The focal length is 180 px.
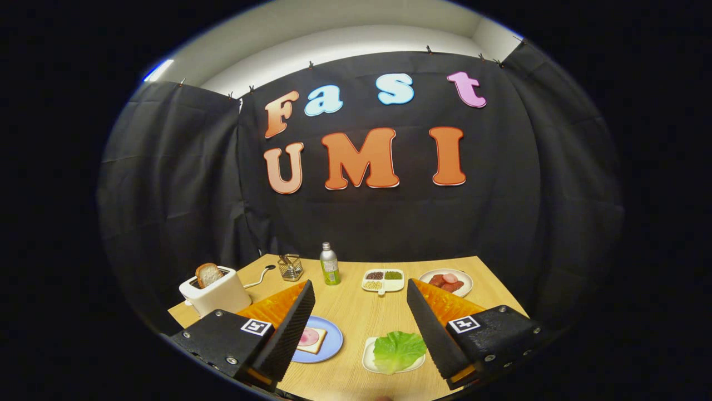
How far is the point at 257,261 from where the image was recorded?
0.838 metres

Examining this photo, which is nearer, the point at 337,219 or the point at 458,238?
the point at 458,238

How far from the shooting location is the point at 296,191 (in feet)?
3.278

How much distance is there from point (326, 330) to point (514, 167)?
1111 mm

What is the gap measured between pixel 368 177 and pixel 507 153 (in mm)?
754

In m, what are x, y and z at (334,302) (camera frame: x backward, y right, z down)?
(-0.531, -0.091, 0.363)

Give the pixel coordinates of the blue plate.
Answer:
[332, 346]

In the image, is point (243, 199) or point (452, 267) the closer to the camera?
point (452, 267)

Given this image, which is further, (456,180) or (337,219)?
(337,219)

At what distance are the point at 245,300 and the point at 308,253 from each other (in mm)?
626

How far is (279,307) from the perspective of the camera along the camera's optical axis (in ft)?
0.304

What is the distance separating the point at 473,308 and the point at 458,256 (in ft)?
2.835

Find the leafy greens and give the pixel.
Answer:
(397, 350)

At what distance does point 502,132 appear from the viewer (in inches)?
25.99

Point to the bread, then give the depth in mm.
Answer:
(311, 340), 323 mm

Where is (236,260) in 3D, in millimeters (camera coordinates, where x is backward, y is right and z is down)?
(-1005, -864, 420)

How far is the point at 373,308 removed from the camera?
0.487 metres

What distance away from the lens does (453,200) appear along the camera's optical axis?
0.782 metres

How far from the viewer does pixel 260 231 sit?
44.52 inches

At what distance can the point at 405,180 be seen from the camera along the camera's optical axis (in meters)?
0.825
